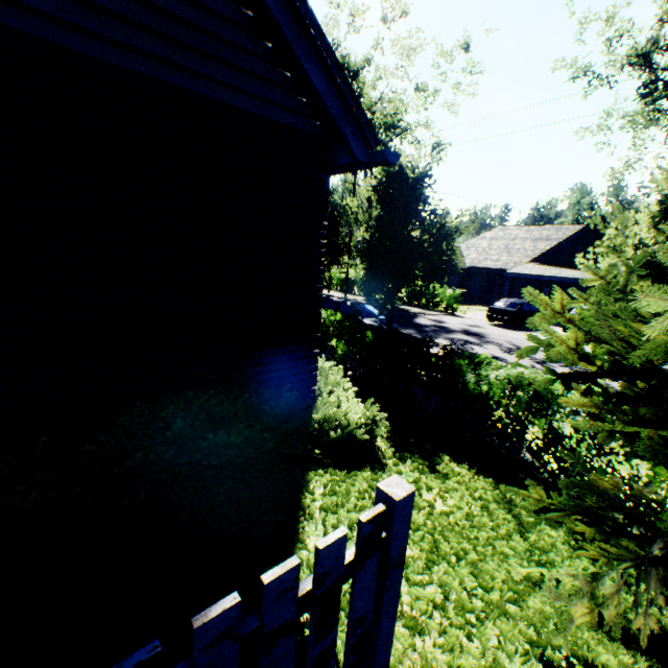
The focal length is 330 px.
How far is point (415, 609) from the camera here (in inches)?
98.3

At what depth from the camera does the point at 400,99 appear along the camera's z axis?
26828 mm

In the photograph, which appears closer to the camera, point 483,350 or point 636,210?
point 483,350

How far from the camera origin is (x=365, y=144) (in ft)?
12.8

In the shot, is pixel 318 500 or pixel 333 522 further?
pixel 318 500

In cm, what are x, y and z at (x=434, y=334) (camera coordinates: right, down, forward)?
(518, 3, 1717)

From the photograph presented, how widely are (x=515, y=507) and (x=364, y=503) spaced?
93.9 inches

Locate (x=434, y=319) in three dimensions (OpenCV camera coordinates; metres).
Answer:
(6.46, -0.90, 21.41)

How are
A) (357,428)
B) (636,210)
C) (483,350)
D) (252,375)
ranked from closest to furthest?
(252,375)
(357,428)
(483,350)
(636,210)

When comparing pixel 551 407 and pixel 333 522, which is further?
pixel 551 407

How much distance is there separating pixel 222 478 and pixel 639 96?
21.1m

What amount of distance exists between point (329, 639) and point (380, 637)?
44cm

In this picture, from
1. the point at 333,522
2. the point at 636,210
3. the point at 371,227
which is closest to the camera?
the point at 333,522

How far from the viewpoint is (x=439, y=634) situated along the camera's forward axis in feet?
7.61

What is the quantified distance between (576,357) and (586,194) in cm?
9140

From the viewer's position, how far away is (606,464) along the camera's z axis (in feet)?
15.5

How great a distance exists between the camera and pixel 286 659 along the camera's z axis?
116 centimetres

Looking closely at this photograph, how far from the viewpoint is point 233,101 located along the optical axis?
3391 mm

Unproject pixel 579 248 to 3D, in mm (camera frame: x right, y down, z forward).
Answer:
(19399, -6713, 26359)

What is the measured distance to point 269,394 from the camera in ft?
12.8

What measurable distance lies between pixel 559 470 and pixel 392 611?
16.4ft

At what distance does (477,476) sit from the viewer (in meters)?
5.41

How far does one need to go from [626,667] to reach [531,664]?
0.75 meters
